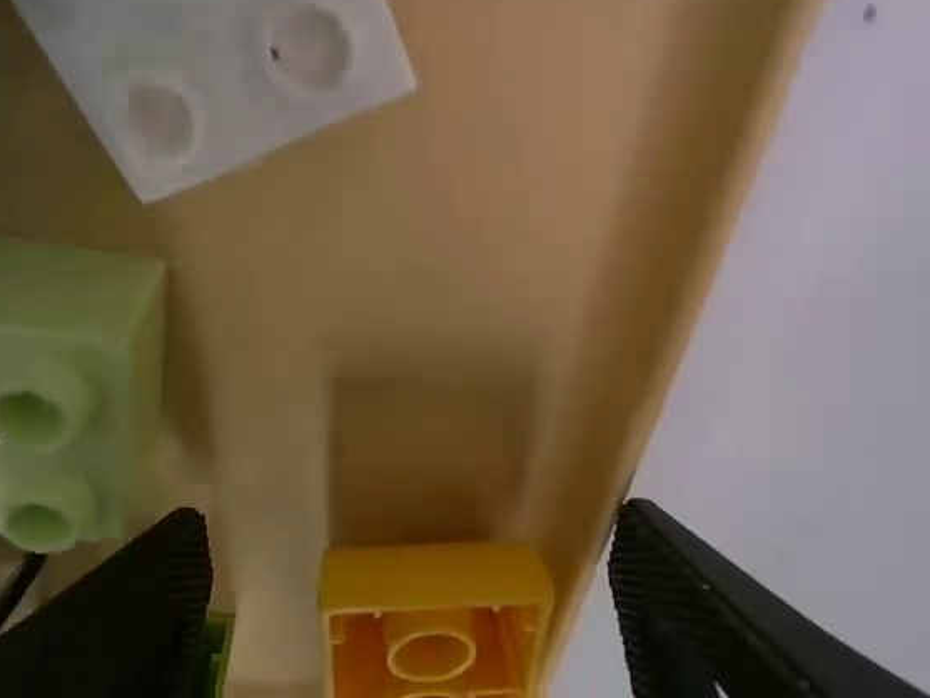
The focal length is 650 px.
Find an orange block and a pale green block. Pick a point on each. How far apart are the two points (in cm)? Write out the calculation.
Orange block: pixel (433, 580), depth: about 8.8 cm
Pale green block: pixel (2, 383), depth: about 6.5 cm
Gap across the image: about 5.3 cm
Depth gap = 8.8 - 6.5 = 2.3 cm
Distance = sqrt(gap across the image^2 + depth gap^2) = sqrt(5.3^2 + 2.3^2) = 5.8 cm
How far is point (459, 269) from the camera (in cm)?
8.4
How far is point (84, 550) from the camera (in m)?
0.109
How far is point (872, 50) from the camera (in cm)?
7.8
